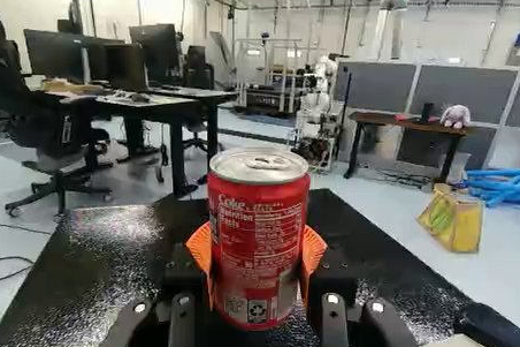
Q: Tell me how wide the red can is. Reply in plain English.
A: Approximately 2.0 inches.
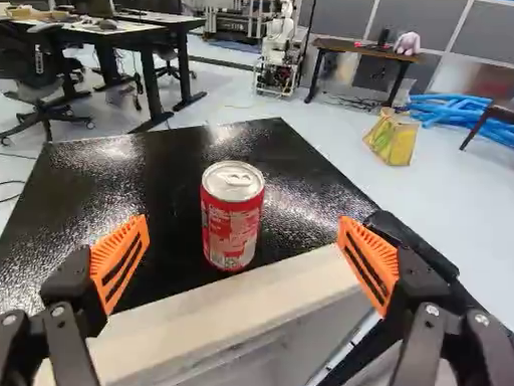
Q: Tell me how wide the red drink can is. Reply in plain English.
A: Approximately 2.1 inches.
